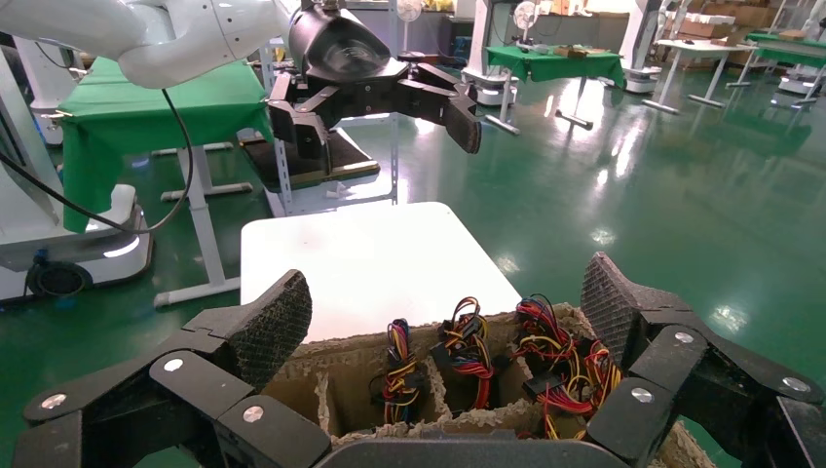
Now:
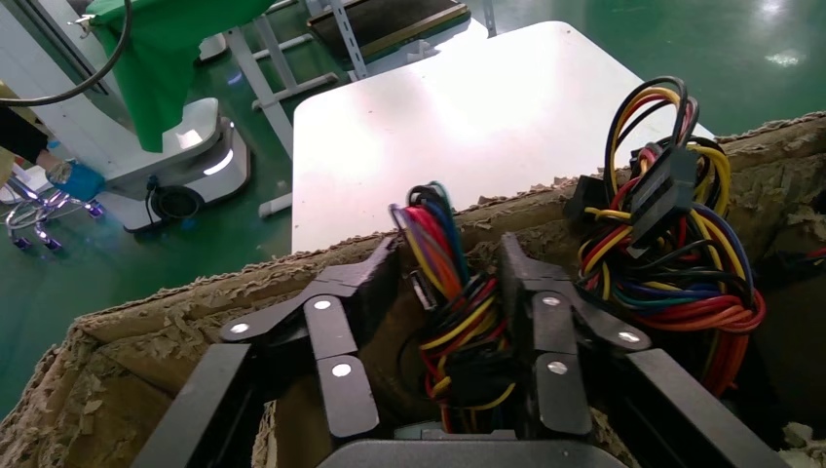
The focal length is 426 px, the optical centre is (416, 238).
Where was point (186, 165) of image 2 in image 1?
[85, 244]
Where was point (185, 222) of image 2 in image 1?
[62, 300]
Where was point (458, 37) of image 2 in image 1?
[367, 185]
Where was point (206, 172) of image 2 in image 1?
[106, 254]
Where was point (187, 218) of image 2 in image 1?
[65, 297]
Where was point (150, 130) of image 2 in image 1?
[79, 212]
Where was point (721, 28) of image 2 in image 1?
[552, 214]
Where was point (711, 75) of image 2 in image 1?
[544, 246]
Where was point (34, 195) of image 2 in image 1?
out of view
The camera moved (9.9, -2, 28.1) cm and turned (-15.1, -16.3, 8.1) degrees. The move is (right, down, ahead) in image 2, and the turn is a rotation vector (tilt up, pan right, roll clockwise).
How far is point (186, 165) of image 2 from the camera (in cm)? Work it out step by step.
In image 1: (85, 244)
Lens distortion: small
Without the rotation = (85, 244) rotated by (15.1, 16.3, -8.1) degrees = (240, 170)
Disparity in x = 240 - 186 = 54 px
Pixels from centre = 240 - 416 = -176 px
Depth = (focal length × move right - pixels from centre × move ahead) / disparity = (426 × 9.9 - (-176) × 28.1) / 54 = (4217.4 - (-4945.6)) / 54 = 9163 / 54 = 169.7 cm
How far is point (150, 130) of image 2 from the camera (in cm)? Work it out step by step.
In image 1: (79, 212)
Lens distortion: small
Without the rotation = (79, 212) rotated by (15.1, 16.3, -8.1) degrees = (228, 143)
Disparity in x = 228 - 150 = 78 px
Pixels from centre = 228 - 416 = -188 px
Depth = (focal length × move right - pixels from centre × move ahead) / disparity = (426 × 9.9 - (-188) × 28.1) / 78 = (4217.4 - (-5282.8)) / 78 = 9500.2 / 78 = 121.8 cm
